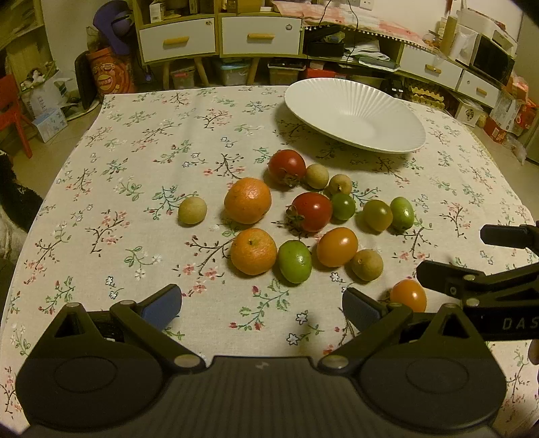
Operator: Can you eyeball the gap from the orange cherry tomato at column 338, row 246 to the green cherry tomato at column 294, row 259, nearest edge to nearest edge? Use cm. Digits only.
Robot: 1.0
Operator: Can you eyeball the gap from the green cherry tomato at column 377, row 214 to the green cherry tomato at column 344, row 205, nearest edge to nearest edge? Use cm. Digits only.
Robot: 0.8
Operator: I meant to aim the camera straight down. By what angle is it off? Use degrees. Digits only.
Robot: 37
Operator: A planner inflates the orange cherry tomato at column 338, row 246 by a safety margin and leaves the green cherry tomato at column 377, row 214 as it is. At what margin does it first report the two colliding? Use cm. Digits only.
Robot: 3.5
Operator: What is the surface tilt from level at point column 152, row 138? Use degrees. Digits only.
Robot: 0
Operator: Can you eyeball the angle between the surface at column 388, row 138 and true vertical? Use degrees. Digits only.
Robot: 67
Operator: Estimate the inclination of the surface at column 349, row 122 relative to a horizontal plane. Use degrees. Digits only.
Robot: 1
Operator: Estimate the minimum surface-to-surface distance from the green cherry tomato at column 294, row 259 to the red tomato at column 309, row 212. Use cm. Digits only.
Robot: 2.3
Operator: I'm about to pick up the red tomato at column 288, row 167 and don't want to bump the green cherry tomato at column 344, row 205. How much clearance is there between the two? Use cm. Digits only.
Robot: 3.7
